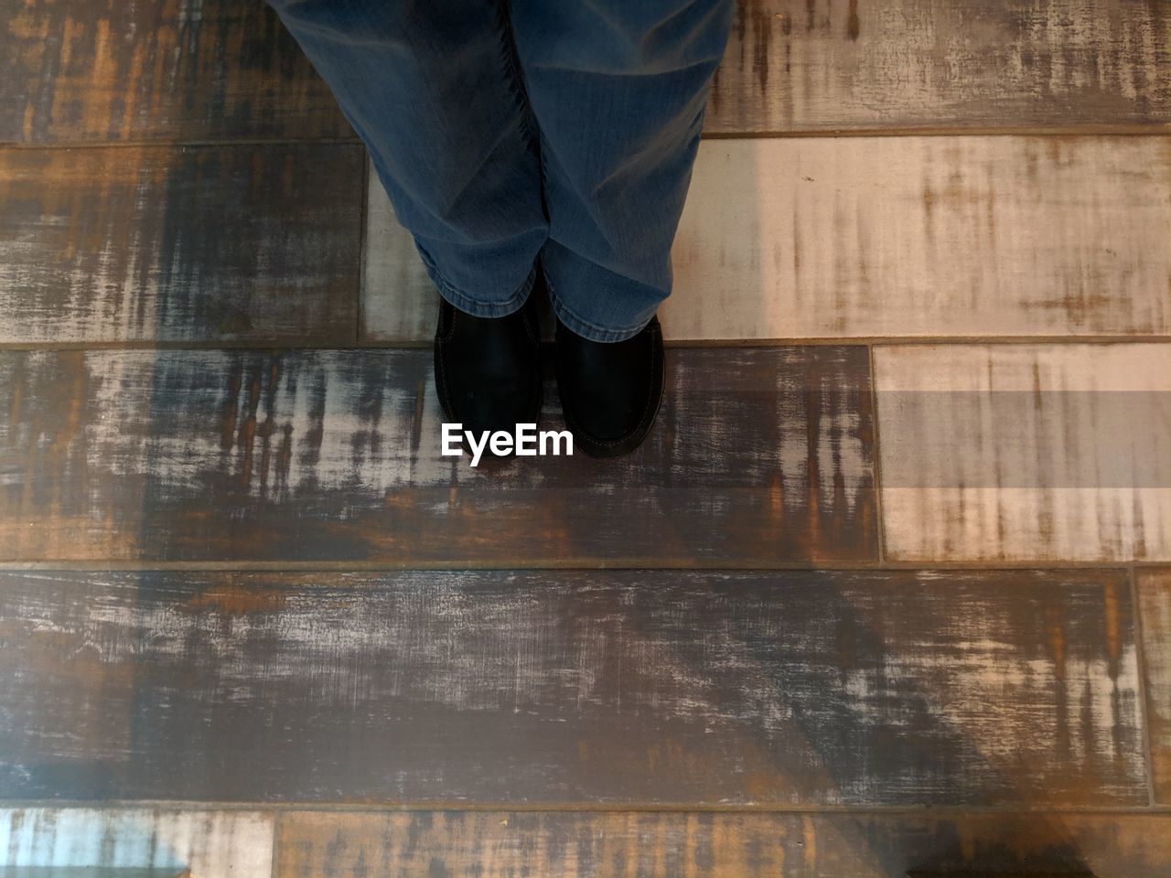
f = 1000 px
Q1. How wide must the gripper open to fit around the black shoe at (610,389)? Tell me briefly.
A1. To grasp the black shoe at (610,389), the gripper must open about 10 cm.

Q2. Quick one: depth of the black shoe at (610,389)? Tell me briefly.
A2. Along the camera's viewing axis, the black shoe at (610,389) is 99 cm out.

